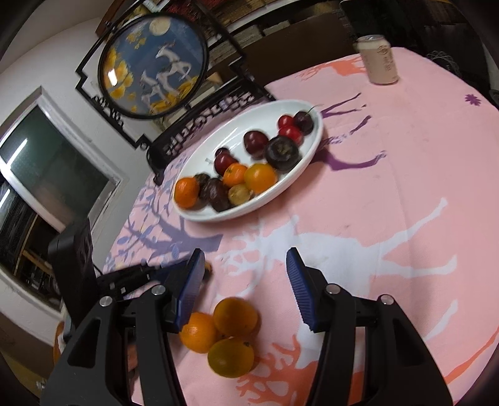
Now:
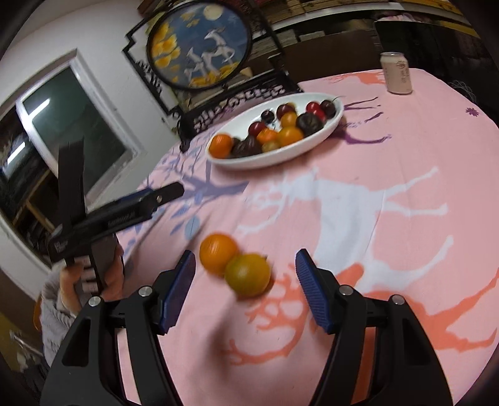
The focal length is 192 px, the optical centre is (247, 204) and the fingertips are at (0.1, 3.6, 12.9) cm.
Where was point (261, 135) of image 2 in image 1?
[227, 174]
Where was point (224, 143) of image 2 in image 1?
[188, 189]
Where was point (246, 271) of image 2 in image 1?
[226, 363]
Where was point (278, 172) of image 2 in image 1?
[253, 222]
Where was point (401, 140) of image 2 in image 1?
[397, 156]
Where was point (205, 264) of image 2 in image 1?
[189, 346]
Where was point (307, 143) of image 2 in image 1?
[283, 184]
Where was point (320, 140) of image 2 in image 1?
[299, 174]
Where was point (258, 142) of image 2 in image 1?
[225, 185]
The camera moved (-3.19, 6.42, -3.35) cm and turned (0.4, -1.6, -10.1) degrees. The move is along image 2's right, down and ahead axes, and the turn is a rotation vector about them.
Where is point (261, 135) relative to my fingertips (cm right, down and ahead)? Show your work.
In image 1: (227, 174)
Lens distortion: too large to triangulate
Depth by eye ≈ 27.4 cm
Right of the camera ≈ 2.1 cm
Down from the camera ≈ -10.2 cm
Offset = (right, down, depth) - fingertips = (2.1, -10.2, 27.4) - (0.1, 3.6, 12.9) = (2.0, -13.8, 14.5) cm
Would the fingertips close on that exact spot? no
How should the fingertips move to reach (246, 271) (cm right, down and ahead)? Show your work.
In image 1: (226, 363)
Lens distortion: too large to triangulate
Depth by eye ≈ 13.8 cm
Right of the camera ≈ 0.0 cm
Down from the camera ≈ 5.0 cm
Offset = (right, down, depth) - fingertips = (0.0, 5.0, 13.8) - (0.1, 3.6, 12.9) = (-0.1, 1.4, 0.9) cm
Would the fingertips close on that exact spot? maybe
